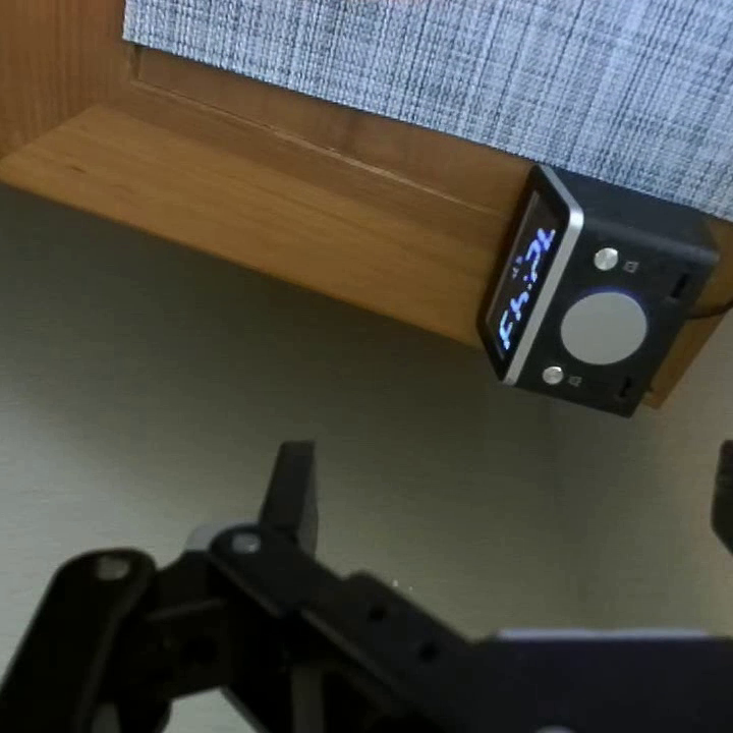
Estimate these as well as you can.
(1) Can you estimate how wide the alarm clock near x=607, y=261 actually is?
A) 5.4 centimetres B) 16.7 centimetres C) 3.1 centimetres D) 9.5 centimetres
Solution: D
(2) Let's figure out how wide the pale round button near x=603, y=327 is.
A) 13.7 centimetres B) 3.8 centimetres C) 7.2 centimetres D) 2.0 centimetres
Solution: B
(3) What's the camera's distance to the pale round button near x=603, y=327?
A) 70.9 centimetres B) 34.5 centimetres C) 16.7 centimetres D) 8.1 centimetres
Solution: B
